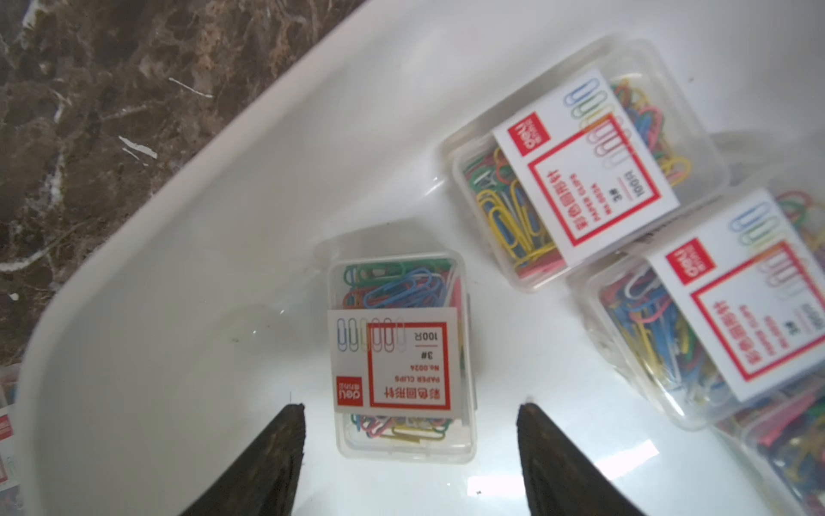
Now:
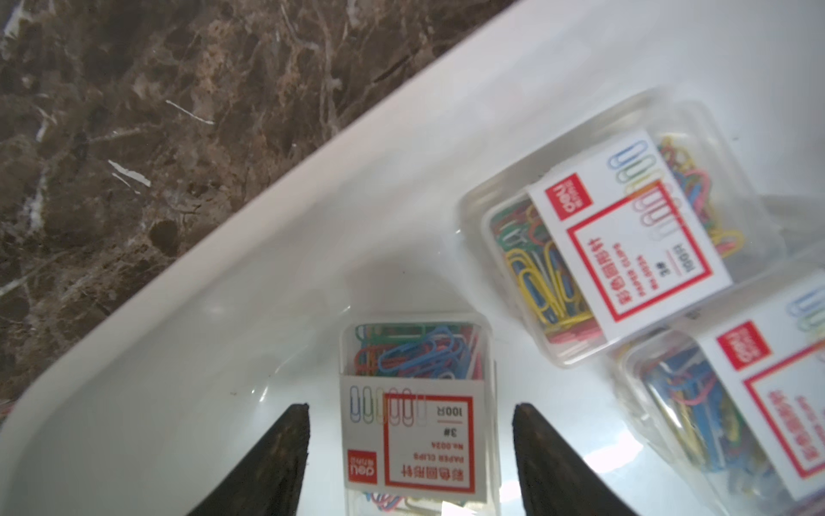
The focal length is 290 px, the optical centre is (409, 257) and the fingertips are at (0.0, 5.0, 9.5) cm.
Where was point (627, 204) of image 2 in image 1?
[582, 137]
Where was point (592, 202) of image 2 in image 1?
[550, 137]
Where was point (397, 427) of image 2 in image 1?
[380, 353]
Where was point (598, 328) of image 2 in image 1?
[559, 256]
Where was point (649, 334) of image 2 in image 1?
[608, 261]
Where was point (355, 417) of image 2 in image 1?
[342, 347]
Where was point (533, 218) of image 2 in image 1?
[500, 160]
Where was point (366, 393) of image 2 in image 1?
[352, 324]
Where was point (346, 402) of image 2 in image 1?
[334, 334]
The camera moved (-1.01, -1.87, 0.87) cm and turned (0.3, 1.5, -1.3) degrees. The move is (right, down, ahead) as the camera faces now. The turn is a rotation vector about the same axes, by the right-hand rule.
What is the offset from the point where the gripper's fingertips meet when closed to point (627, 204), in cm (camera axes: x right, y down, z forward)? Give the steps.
In image 1: (582, 137)
Lens distortion: small, but non-square pixels can throw off triangulation
Estimated depth ≈ 8.1 cm
Right of the camera = (x − centre x) × depth ÷ focal length = (627 − 409) × 8.1 ÷ 290 = 6.1 cm
Down from the camera = (y − centre y) × depth ÷ focal length = (204 − 257) × 8.1 ÷ 290 = -1.5 cm
From the fingertips = (right, down, depth) − fingertips = (6.1, -1.5, 8.1) − (0.0, 5.0, 9.5) = (6.1, -6.5, -1.4) cm
Between the fingers? no
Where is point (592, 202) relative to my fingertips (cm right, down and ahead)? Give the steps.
In image 1: (550, 137)
Lens distortion: small, but non-square pixels can throw off triangulation
Estimated depth ≈ 8.2 cm
Right of the camera = (x − centre x) × depth ÷ focal length = (592 − 409) × 8.2 ÷ 290 = 5.2 cm
Down from the camera = (y − centre y) × depth ÷ focal length = (202 − 257) × 8.2 ÷ 290 = -1.6 cm
From the fingertips = (right, down, depth) − fingertips = (5.2, -1.6, 8.2) − (0.0, 5.0, 9.5) = (5.2, -6.6, -1.3) cm
Between the fingers? no
